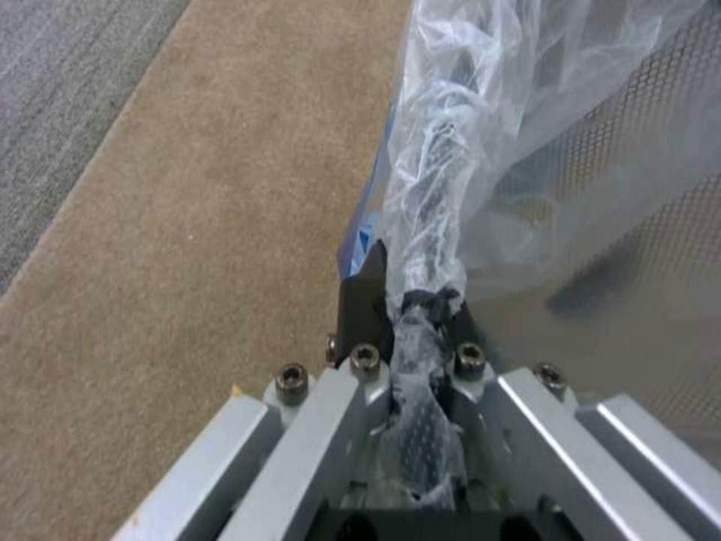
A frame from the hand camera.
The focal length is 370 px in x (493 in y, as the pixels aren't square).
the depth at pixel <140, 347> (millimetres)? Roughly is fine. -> 344 mm
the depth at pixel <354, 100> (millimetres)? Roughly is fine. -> 534 mm
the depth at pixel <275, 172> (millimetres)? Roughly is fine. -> 457 mm
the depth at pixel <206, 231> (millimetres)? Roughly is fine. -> 408 mm
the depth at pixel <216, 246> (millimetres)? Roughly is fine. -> 402 mm
